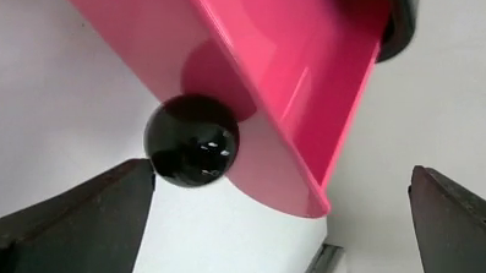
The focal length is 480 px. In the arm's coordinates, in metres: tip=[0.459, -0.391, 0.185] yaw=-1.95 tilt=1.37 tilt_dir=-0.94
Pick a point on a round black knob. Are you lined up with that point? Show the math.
Round black knob: at (192, 135)
Going straight down, the gripper lands at: (221, 173)
Error right in the image ≈ -0.012 m
Error up in the image ≈ 0.012 m
Image right, in the arm's axes = (cos(yaw), sin(yaw)) = (cos(-1.95), sin(-1.95)) = (-0.370, -0.929)
Image up, in the arm's axes = (-sin(yaw), cos(yaw)) = (0.929, -0.370)
Move = error right × image right + error up × image up = -0.012 × (-0.370, -0.929) + 0.012 × (0.929, -0.370) = (0.016, 0.007) m
New position = tip + move = (0.459, -0.391) + (0.016, 0.007) = (0.475, -0.384) m
Distance to move = √(0.016² + 0.007²) = 0.017 m
Lined up (within 0.02 m)? 0.017 < 0.02, so yes
